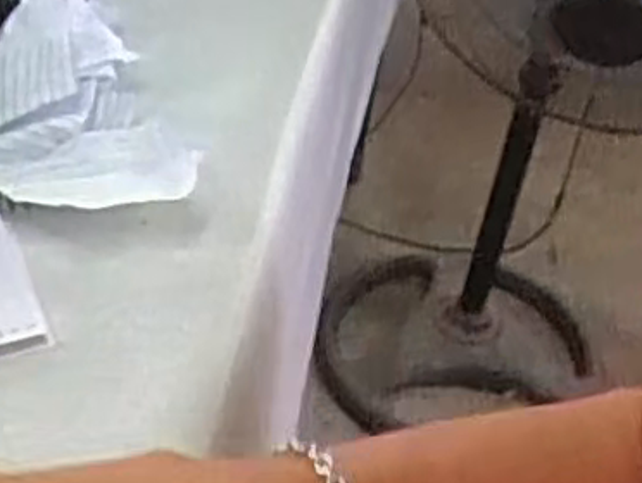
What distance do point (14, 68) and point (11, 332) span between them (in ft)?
0.49

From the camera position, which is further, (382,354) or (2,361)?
(382,354)

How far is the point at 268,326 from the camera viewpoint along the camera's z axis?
50.9 centimetres

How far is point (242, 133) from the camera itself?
58.0 cm

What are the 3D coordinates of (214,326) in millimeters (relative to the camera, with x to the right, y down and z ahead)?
(-46, 37, 483)

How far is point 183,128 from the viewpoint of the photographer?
55.8 cm

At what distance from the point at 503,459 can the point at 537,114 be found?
860 millimetres

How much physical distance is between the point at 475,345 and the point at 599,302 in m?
0.18

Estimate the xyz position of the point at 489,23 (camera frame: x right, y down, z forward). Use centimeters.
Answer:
(17.2, -22.4, 114.6)

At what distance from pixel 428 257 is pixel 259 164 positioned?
3.652 feet

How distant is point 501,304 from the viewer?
1.47 m

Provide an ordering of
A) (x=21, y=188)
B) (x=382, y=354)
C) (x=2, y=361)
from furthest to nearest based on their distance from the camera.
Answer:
(x=382, y=354) → (x=21, y=188) → (x=2, y=361)

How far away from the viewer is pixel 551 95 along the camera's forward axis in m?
1.20

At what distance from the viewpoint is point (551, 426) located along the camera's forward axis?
1.357 feet

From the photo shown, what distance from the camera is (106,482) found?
32.4cm

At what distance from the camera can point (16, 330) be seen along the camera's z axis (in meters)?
0.44

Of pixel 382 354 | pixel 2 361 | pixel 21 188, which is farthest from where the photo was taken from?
pixel 382 354

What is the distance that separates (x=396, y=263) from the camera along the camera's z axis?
1650mm

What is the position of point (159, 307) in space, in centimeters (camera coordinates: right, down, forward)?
(-6.8, 2.8, 47.4)

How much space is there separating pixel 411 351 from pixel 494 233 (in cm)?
24.7

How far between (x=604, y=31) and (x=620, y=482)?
0.65 metres
